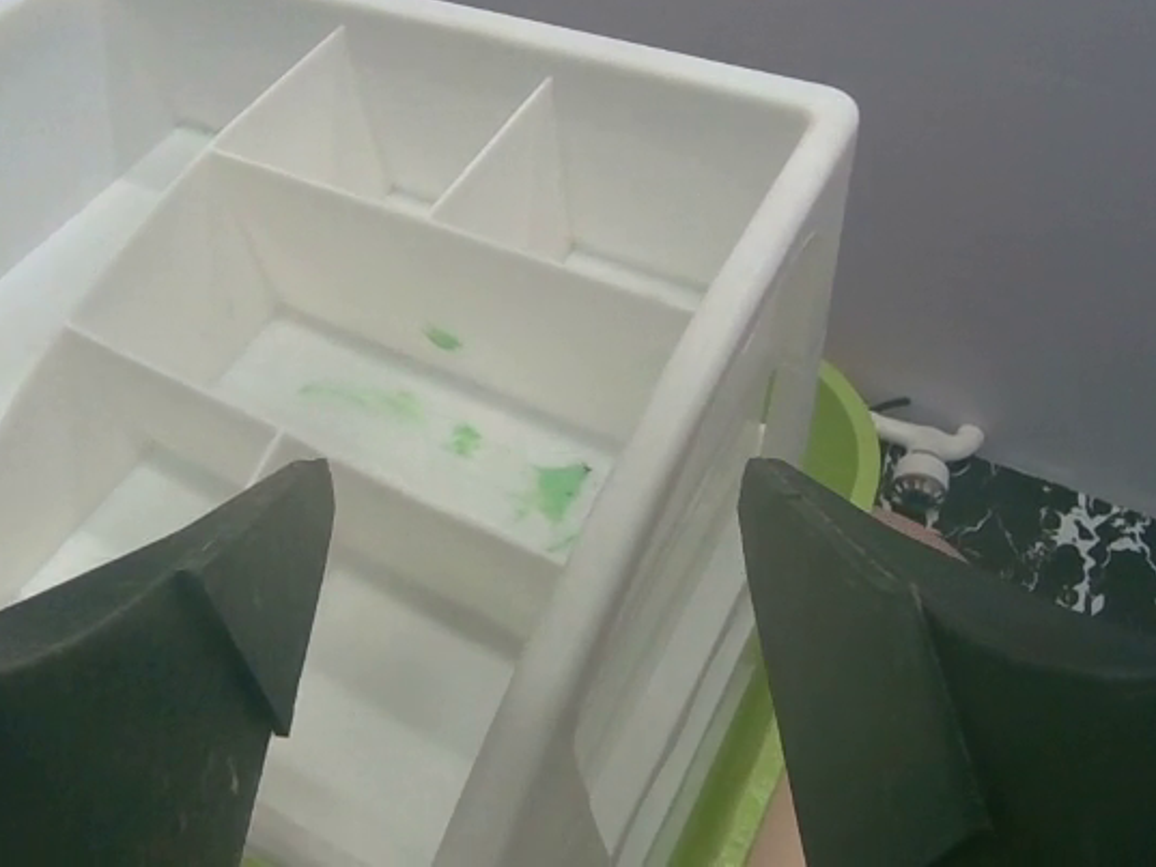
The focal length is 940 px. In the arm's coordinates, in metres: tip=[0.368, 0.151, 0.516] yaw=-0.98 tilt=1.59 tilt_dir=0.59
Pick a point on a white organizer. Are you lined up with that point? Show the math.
White organizer: at (244, 220)
Where the gripper would land if it went straight down: (551, 556)
Gap right in the image ≈ -0.074 m
Gap up in the image ≈ 0.096 m
Image right, in the arm's axes = (cos(yaw), sin(yaw)) = (cos(-0.98), sin(-0.98)) = (0.557, -0.830)
Image up, in the arm's axes = (-sin(yaw), cos(yaw)) = (0.830, 0.557)
Move = gap right * image right + gap up * image up = -0.074 * (0.557, -0.830) + 0.096 * (0.830, 0.557) = (0.038, 0.115) m
Goal = tip + move = (0.368, 0.151) + (0.038, 0.115) = (0.406, 0.266) m
Distance to move = sqrt(0.038^2 + 0.115^2) = 0.121 m
Lined up (within 0.02 m)? 0.121 >= 0.02, so no
